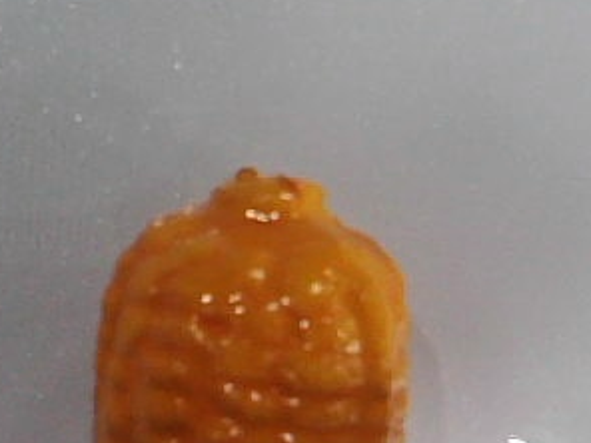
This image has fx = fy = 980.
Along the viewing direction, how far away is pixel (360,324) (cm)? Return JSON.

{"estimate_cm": 11.9}

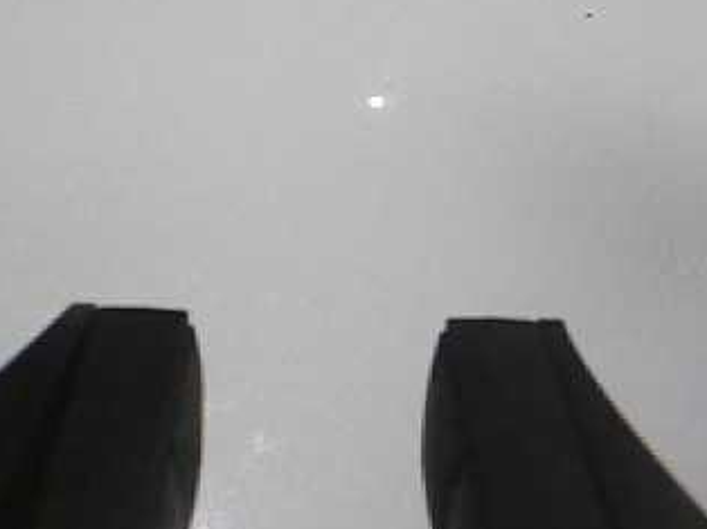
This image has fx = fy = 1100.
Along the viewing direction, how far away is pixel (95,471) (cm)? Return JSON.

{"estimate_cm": 9.0}

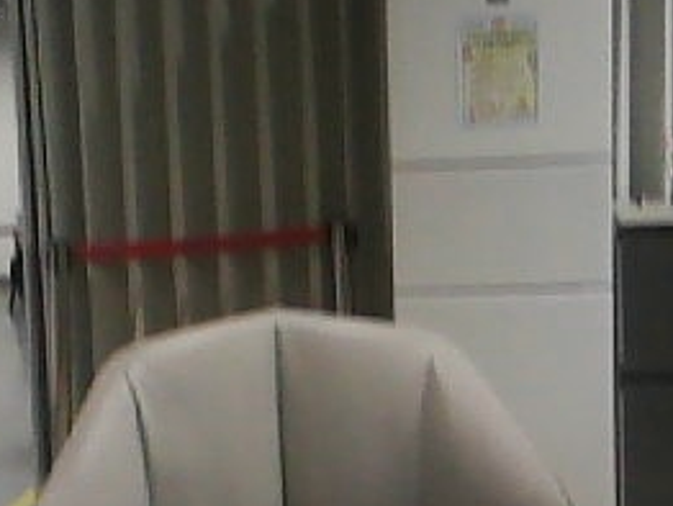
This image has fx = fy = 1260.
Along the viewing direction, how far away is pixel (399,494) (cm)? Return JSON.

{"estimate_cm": 115.0}

